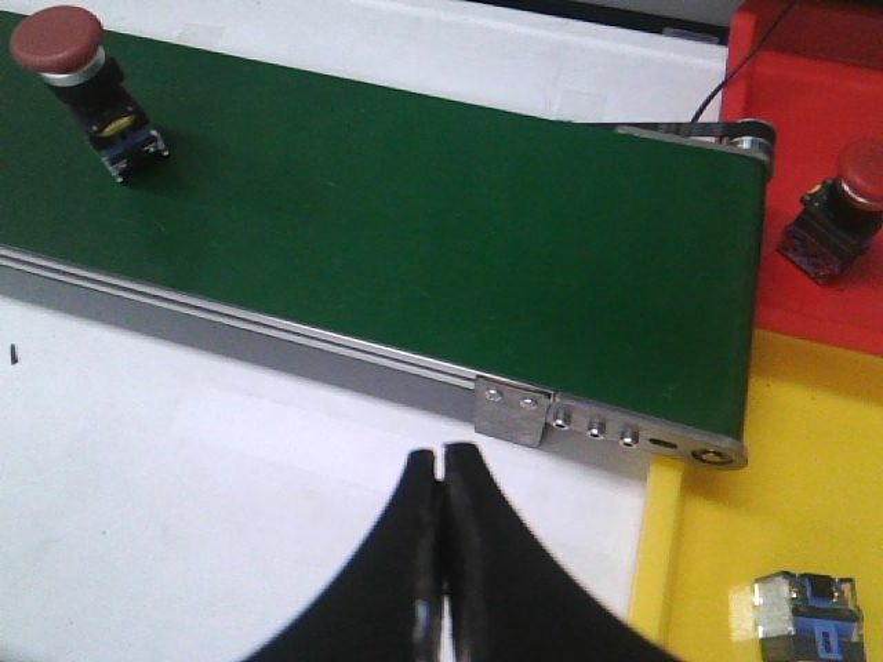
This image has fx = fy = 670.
Operator: how much do we translate the arm in the plane normal to the approach direction to target the red tray located at x=814, y=82
Tell me briefly.
Robot: 24.4cm right and 5.8cm up should do it.
Operator: how much do we translate the arm in the plane normal to the approach direction to target the yellow tray located at x=802, y=510
Tell me briefly.
Robot: 16.9cm right and 12.7cm down should do it.
Operator: how far till the fingertips are even with the red tray located at x=814, y=82
Tell me briefly.
Robot: Around 36.7cm forward.
